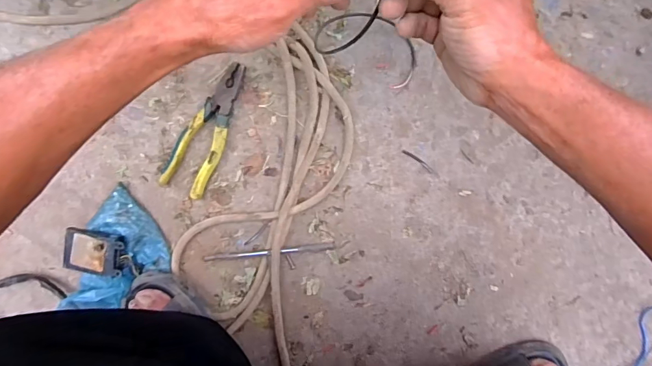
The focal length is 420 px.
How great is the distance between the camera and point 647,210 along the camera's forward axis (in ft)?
0.837

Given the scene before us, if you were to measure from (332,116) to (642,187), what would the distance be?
386mm

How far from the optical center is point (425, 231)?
0.592 meters

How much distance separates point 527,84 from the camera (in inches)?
10.38

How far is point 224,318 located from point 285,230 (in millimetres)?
158

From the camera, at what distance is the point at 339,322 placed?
0.605 metres

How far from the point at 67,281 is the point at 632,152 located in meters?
0.690

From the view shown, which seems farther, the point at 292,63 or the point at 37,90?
the point at 292,63

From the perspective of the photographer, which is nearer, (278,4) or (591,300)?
(278,4)

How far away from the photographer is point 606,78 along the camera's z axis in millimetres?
563

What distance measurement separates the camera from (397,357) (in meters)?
0.606

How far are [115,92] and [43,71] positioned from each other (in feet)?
0.123

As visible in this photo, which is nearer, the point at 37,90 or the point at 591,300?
the point at 37,90

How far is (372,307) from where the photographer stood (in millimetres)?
601

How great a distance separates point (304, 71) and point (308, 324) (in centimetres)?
36.0

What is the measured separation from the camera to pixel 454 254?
59.2cm

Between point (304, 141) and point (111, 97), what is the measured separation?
13.38 inches

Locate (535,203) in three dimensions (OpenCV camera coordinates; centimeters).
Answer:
(29.0, 2.8, 57.9)

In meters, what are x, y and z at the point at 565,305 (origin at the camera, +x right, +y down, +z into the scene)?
(0.339, 0.173, 0.591)

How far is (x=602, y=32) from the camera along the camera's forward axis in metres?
0.558

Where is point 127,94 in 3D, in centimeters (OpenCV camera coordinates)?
(-12.4, -5.5, 26.1)
